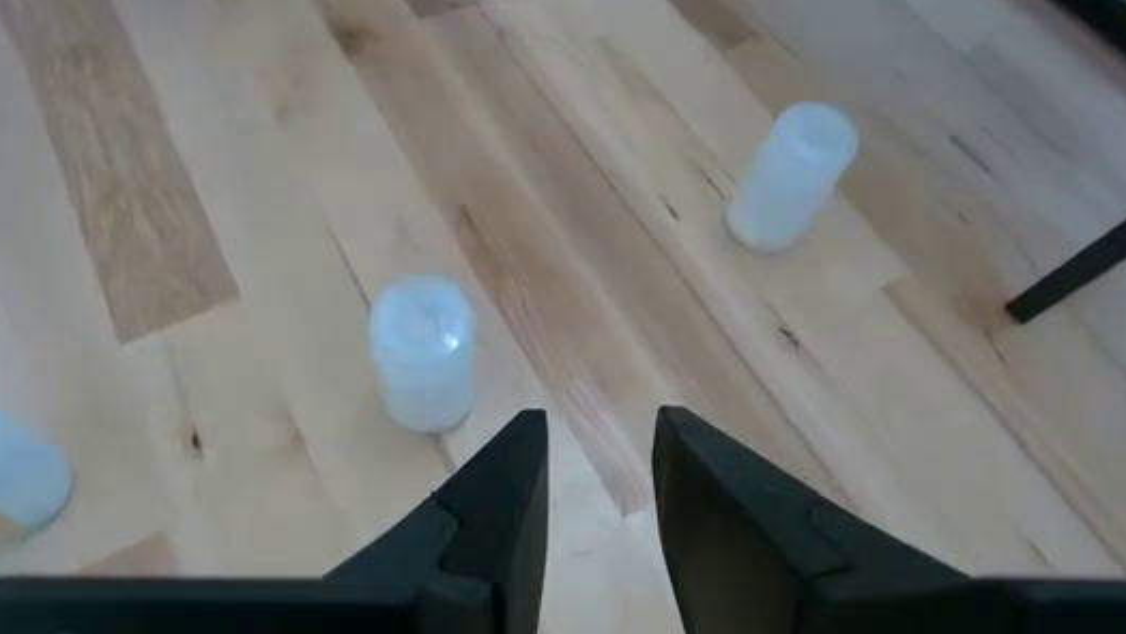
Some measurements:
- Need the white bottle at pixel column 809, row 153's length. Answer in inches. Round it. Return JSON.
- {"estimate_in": 3}
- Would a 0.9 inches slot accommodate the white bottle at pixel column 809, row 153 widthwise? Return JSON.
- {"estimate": false}
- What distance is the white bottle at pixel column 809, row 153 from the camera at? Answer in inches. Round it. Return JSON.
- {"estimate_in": 10}
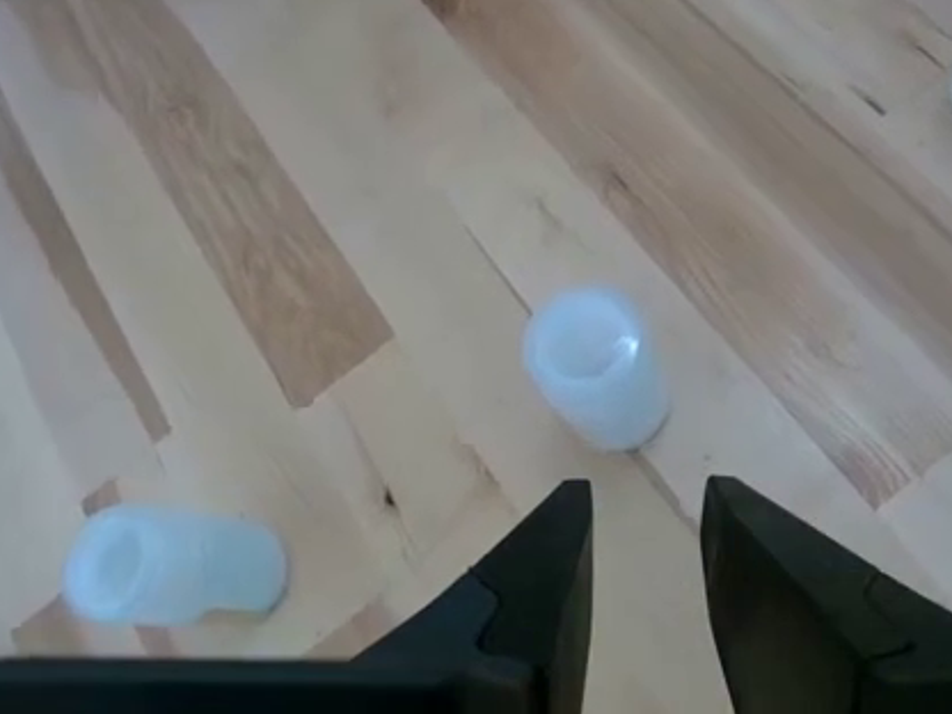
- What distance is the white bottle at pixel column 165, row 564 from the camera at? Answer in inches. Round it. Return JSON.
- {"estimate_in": 8}
